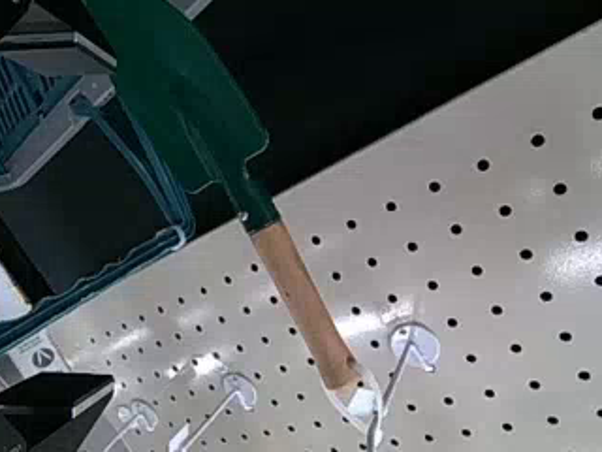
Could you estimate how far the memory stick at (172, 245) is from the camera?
I don't see the memory stick anywhere in the frame.

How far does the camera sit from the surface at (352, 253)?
Looks like 273 mm.

